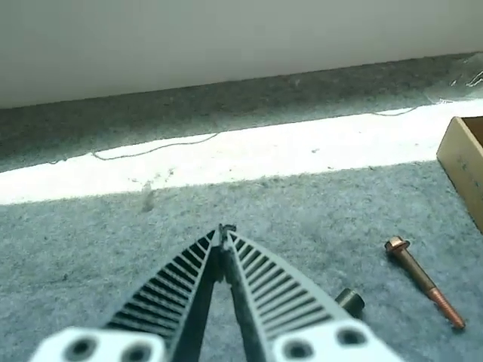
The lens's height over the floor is 254mm.
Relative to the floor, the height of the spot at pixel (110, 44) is 71mm.
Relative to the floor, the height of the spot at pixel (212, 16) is 92mm.
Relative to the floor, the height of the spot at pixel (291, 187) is 0mm.
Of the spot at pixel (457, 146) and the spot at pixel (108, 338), the spot at pixel (108, 338) is higher.
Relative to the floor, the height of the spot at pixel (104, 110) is 0mm.
